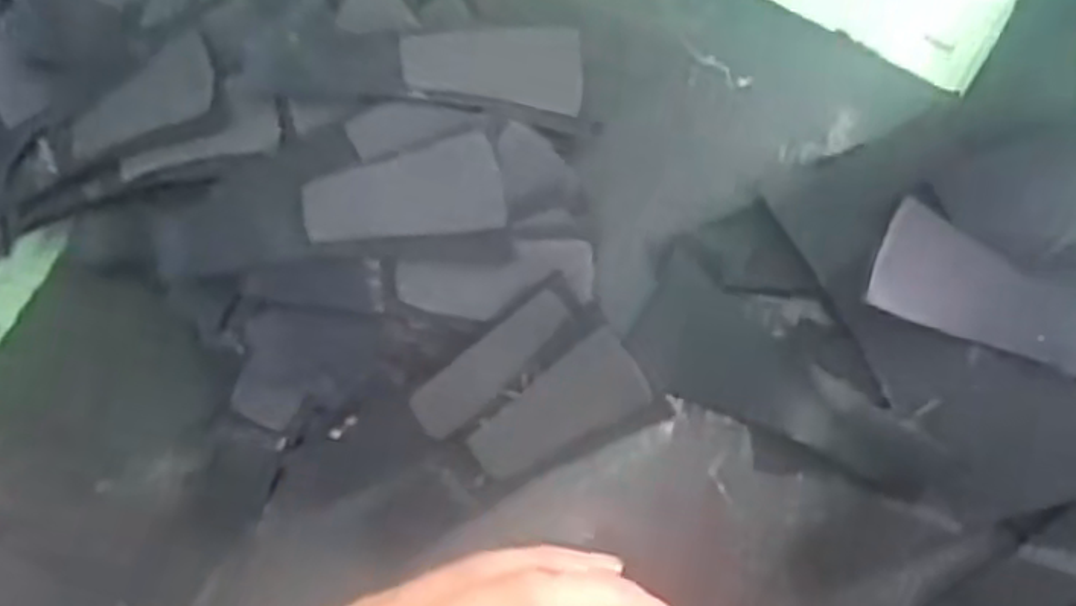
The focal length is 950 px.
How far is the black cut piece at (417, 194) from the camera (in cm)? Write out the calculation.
Opposite edges: (302, 213), (502, 177)
Actual size: about 5.9 cm
Size in pixels = sqrt((502 - 302)^2 + (213 - 177)^2) = 203 px
Depth = focal length * actual size / size in pixels = 950 * 5.9 / 203 = 27.6 cm
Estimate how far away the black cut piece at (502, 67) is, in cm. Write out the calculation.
Opposite edges: (399, 59), (583, 74)
Actual size: about 5.7 cm
Size in pixels = sqrt((583 - 399)^2 + (74 - 59)^2) = 185 px
Depth = focal length * actual size / size in pixels = 950 * 5.7 / 185 = 29.3 cm
